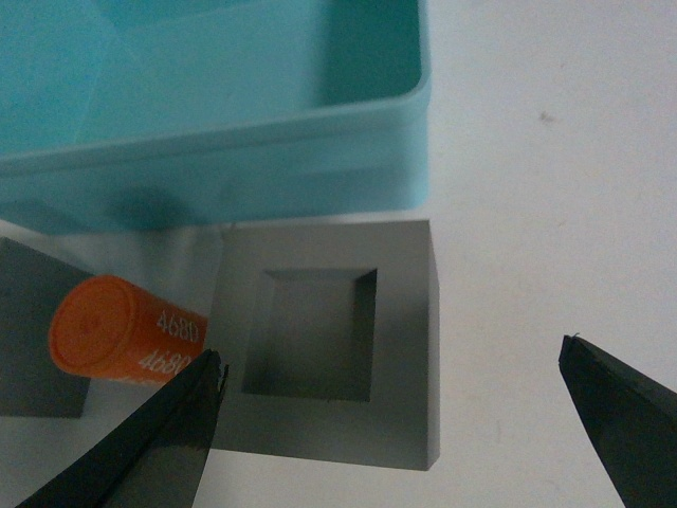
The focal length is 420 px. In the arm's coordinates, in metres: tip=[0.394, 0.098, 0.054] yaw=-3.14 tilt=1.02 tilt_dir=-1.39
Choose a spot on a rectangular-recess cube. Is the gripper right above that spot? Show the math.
Rectangular-recess cube: at (325, 322)
Spot straight below the gripper: (400, 391)
Error right in the picture ≈ -0.032 m
Error up in the picture ≈ 0.031 m
Picture right, in the arm's axes = (cos(yaw), sin(yaw)) = (cos(-3.14), sin(-3.14)) = (-1.000, -0.002)
Picture up, in the arm's axes = (-sin(yaw), cos(yaw)) = (0.002, -1.000)
Move = error right * picture right + error up * picture up = -0.032 * (-1.000, -0.002) + 0.031 * (0.002, -1.000) = (0.032, -0.031) m
Goal = tip + move = (0.394, 0.098) + (0.032, -0.031) = (0.426, 0.067) m
Length of the move = sqrt(0.032^2 + (-0.031)^2) = 0.045 m
Lined up (within 0.02 m)? 0.045 >= 0.02, so no
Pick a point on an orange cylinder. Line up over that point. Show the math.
Orange cylinder: at (116, 332)
Spot straight below the gripper: (400, 391)
Error right in the picture ≈ -0.126 m
Error up in the picture ≈ 0.028 m
Picture right, in the arm's axes = (cos(yaw), sin(yaw)) = (cos(-3.14), sin(-3.14)) = (-1.000, -0.002)
Picture up, in the arm's axes = (-sin(yaw), cos(yaw)) = (0.002, -1.000)
Move = error right * picture right + error up * picture up = -0.126 * (-1.000, -0.002) + 0.028 * (0.002, -1.000) = (0.126, -0.028) m
Goal = tip + move = (0.394, 0.098) + (0.126, -0.028) = (0.520, 0.070) m
Length of the move = sqrt(0.126^2 + (-0.028)^2) = 0.129 m
Lined up before the move (within 0.02 m)? 0.129 >= 0.02, so no
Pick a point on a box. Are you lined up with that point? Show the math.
Box: at (153, 115)
Spot straight below the gripper: (400, 391)
Error right in the picture ≈ -0.207 m
Error up in the picture ≈ 0.243 m
Picture right, in the arm's axes = (cos(yaw), sin(yaw)) = (cos(-3.14), sin(-3.14)) = (-1.000, -0.002)
Picture up, in the arm's axes = (-sin(yaw), cos(yaw)) = (0.002, -1.000)
Move = error right * picture right + error up * picture up = -0.207 * (-1.000, -0.002) + 0.243 * (0.002, -1.000) = (0.207, -0.243) m
Goal = tip + move = (0.394, 0.098) + (0.207, -0.243) = (0.601, -0.145) m
Length of the move = sqrt(0.207^2 + (-0.243)^2) = 0.319 m
Lined up (within 0.02 m)? 0.319 >= 0.02, so no
